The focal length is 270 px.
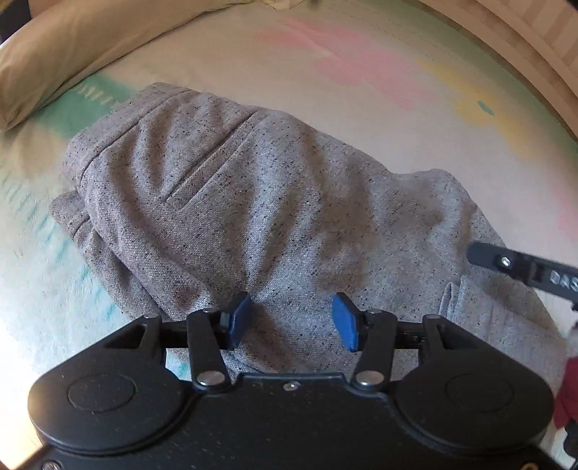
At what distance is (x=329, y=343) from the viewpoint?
0.476 feet

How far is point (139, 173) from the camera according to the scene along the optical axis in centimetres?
14.9

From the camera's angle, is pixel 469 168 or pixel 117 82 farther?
pixel 469 168

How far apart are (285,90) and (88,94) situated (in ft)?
0.844

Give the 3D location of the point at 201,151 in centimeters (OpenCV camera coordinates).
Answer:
(-6.0, -5.6, 16.3)

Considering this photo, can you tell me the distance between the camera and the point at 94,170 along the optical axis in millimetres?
141

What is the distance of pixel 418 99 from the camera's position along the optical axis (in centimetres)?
34.8

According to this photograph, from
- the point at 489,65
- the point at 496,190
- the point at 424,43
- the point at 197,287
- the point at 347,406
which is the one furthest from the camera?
the point at 489,65

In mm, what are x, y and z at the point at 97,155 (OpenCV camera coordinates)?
(-138, -58, 146)

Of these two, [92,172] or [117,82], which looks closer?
[92,172]

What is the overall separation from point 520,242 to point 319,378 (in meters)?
0.383

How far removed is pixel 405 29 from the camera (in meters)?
0.508

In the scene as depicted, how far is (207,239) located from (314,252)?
62 mm

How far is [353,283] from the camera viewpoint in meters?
0.161

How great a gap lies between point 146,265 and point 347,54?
0.421m

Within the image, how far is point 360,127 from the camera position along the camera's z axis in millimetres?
286

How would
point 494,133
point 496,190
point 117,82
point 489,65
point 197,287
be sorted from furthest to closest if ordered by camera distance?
point 489,65
point 494,133
point 496,190
point 117,82
point 197,287

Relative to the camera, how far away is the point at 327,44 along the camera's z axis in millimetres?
363

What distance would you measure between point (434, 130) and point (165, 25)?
17.77 inches

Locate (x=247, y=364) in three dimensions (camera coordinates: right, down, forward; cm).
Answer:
(-2.5, 6.8, 13.2)

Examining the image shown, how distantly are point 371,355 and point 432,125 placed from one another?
367 mm

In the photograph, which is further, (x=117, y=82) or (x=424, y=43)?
(x=424, y=43)

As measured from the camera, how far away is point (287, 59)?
319 millimetres
